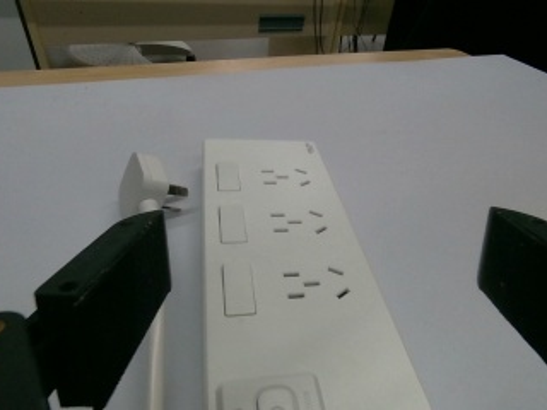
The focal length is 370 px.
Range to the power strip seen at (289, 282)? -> about 17.9cm
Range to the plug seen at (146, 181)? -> about 21.3cm
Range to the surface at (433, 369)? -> about 17.7cm
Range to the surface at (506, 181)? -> about 32.0cm
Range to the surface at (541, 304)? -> about 7.6cm
